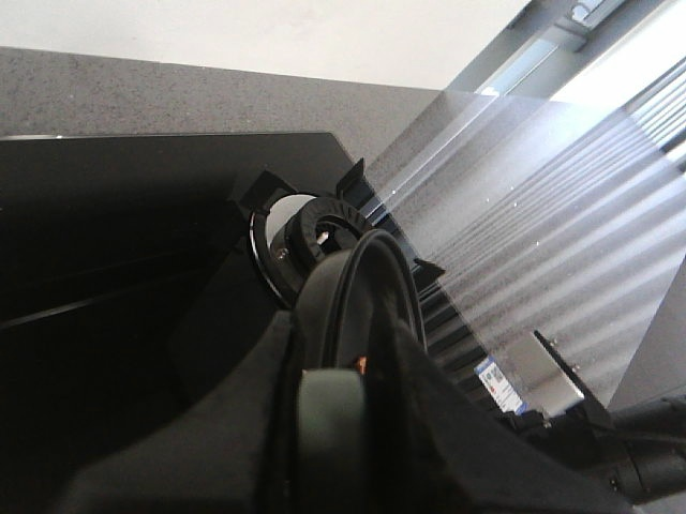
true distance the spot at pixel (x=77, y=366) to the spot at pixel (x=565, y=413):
307 mm
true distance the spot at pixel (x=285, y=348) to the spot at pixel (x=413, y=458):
40 mm
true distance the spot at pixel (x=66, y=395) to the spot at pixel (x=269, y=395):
286 mm
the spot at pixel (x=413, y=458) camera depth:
75 mm
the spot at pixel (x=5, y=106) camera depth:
417 mm
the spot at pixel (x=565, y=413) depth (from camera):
335 mm
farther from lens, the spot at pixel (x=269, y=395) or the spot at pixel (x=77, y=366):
the spot at pixel (x=77, y=366)
